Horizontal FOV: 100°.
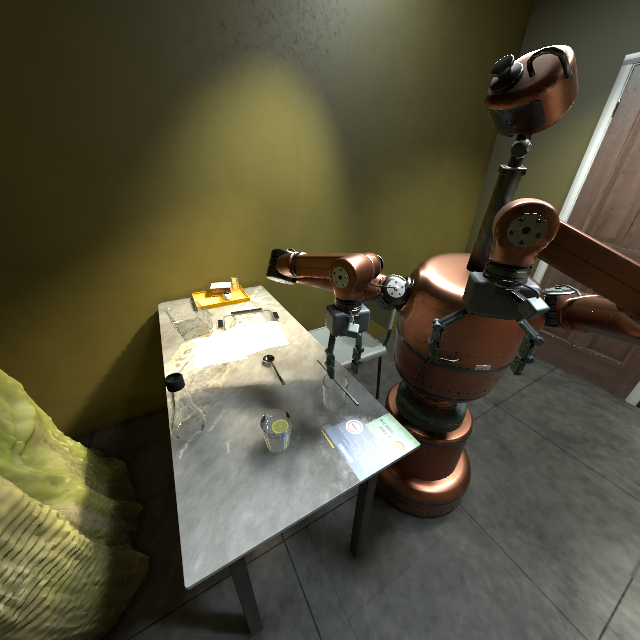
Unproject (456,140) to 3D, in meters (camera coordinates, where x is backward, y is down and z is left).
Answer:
(-2.067, -1.386, -1.054)

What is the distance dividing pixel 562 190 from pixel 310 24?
2.015m

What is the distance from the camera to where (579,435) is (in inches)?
65.60

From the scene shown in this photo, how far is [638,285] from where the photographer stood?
40.9 centimetres

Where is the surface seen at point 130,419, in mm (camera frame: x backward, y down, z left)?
(-1714, 637, 1214)

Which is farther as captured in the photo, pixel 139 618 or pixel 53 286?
pixel 53 286

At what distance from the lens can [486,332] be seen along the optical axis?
75.4 centimetres

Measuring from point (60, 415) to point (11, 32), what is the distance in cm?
167.9

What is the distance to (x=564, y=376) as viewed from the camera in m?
2.158

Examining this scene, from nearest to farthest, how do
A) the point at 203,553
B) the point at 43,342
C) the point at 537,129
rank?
1. the point at 203,553
2. the point at 537,129
3. the point at 43,342

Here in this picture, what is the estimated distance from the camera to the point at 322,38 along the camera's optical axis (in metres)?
1.361

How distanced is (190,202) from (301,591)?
1.784m

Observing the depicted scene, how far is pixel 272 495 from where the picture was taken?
2.021 ft

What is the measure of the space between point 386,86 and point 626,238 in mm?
1841

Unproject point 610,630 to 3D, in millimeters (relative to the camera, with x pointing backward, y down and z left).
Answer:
(-948, 1100, -1029)

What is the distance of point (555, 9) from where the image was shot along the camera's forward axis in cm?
180.3

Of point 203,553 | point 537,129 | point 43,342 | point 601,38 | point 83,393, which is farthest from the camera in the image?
point 601,38

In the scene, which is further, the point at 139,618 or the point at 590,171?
the point at 590,171

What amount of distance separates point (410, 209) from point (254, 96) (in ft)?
4.399

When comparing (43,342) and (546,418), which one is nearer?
(43,342)

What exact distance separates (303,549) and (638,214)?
8.896ft

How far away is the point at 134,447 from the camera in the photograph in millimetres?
1541

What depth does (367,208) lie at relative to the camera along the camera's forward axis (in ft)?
6.327
